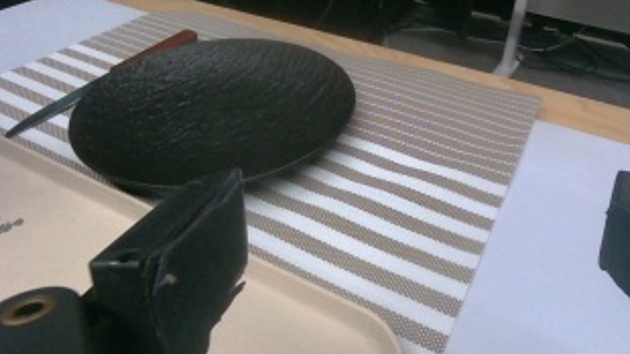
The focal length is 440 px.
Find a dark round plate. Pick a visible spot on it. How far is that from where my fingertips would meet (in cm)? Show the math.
Where the fingertips would meet: at (414, 204), depth ~ 11.2 cm
Dark round plate: at (228, 104), depth ~ 35.7 cm
Forward = object depth - fingertip depth = 35.7 - 11.2 = 24.5 cm
Right of the fingertips ~ -13.0 cm
Down from the fingertips ~ -6.3 cm
Total distance = sqrt(forward**2 + right**2 + down**2) = sqrt(24.5**2 + (-13.0)**2 + (-6.3)**2) = 28.4 cm
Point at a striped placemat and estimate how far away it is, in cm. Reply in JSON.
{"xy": [372, 222], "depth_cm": 27.8}
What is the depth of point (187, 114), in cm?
34.5
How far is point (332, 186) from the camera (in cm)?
30.1
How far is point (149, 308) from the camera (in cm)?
6.2
